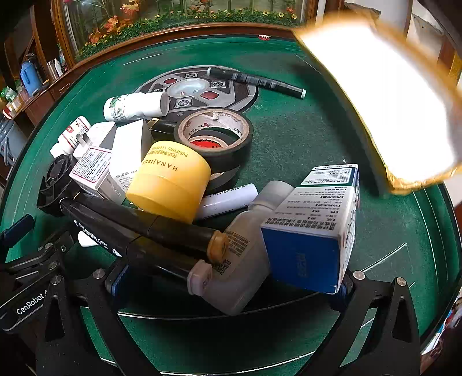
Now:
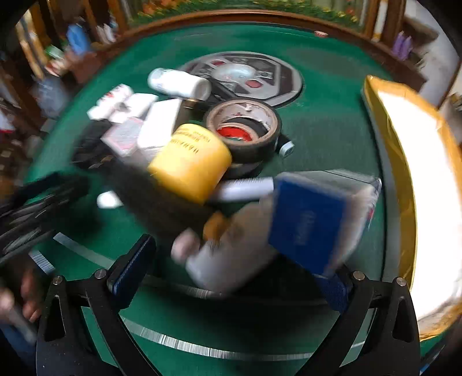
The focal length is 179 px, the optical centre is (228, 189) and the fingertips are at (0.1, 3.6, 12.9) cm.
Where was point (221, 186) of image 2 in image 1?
[206, 200]
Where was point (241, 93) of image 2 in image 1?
[200, 106]
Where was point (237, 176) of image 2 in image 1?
[217, 188]
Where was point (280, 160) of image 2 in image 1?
[255, 163]
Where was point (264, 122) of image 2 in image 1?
[233, 128]
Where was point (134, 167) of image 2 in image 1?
[109, 199]
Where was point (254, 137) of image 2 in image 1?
[225, 146]
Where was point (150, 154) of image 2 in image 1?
[123, 182]
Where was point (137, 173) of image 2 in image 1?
[113, 205]
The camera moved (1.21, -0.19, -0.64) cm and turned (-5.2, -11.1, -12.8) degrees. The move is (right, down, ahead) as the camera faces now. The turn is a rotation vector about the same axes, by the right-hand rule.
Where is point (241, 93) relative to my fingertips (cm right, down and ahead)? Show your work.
Same point in image 1: (200, 106)
Lens distortion: too large to triangulate
Estimated depth ≈ 19.9 cm
Right of the camera ≈ 1.6 cm
Down from the camera ≈ -11.8 cm
Offset = (right, down, depth) − fingertips = (1.6, -11.8, 19.9) − (0.1, 3.6, 12.9) = (1.5, -15.4, 7.0) cm
If I closed now, would that point be between the fingertips? no
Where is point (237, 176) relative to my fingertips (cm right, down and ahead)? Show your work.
Same point in image 1: (217, 188)
Lens distortion: small
Corrected for the turn = (217, 188) rotated by (5.2, 11.1, 12.8) degrees = (254, 173)
Parallax in x = 254 − 237 = 17 px
Pixels from centre = 254 − 228 = 26 px
Depth = (focal length × move right − pixels from centre × move ahead) / parallax = (179 × 1.21 − 26 × (-0.64)) / 17 = (216.59 − (-16.64)) / 17 = 233.23 / 17 = 13.7 cm
Right of the camera = (x − centre x) × depth / focal length = (237 − 228) × 13.7 / 179 = 0.7 cm
Down from the camera = (y − centre y) × depth / focal length = (176 − 189) × 13.7 / 179 = -1.0 cm
Offset = (right, down, depth) − fingertips = (0.7, -1.0, 13.7) − (0.1, 3.6, 12.9) = (0.6, -4.6, 0.8) cm
If I closed now, would that point be between the fingertips? no
